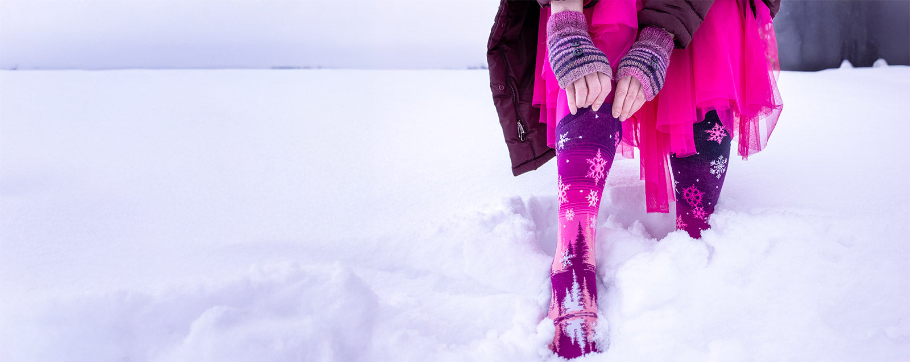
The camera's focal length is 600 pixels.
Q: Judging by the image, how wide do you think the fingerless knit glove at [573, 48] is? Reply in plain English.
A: Best guess: 0.09 meters.
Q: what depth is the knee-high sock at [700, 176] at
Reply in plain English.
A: Depth: 1.36 meters.
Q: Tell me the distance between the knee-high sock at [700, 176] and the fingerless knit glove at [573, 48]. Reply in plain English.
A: 0.47 meters or so.
